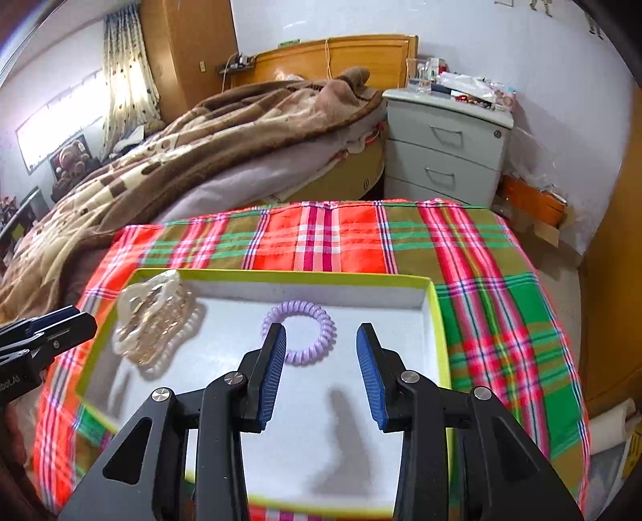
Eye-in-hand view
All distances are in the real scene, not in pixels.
Query: Report the point-to-point distance between the spot at pixel x=356, y=164 and the spot at pixel x=158, y=124.
Result: About 207.5cm
Query: What's the range from the camera to the spot at pixel x=455, y=257?
Result: About 21.2cm
Query: Is the separation between the spot at pixel x=158, y=124 and the camera under 70cm?
Result: Nope
Query: distance camera the spot at pixel x=382, y=342
Result: About 16.7cm
Query: which one is more distant the spot at pixel x=189, y=106 or the spot at pixel x=484, y=408
Result: The spot at pixel x=189, y=106
Query: Who is nearer to the camera, the spot at pixel x=356, y=164 or the spot at pixel x=354, y=323?
Result: The spot at pixel x=354, y=323
